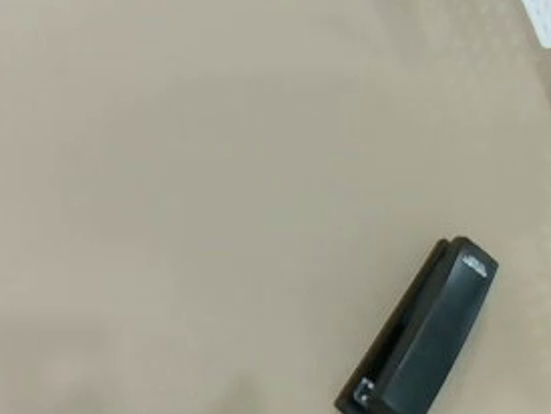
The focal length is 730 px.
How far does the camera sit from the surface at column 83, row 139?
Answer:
39.8 cm
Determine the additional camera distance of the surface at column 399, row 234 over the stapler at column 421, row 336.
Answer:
5.7 cm
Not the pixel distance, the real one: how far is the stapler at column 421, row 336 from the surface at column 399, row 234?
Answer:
7.7 cm
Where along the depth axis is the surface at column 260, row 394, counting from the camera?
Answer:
39.2 cm
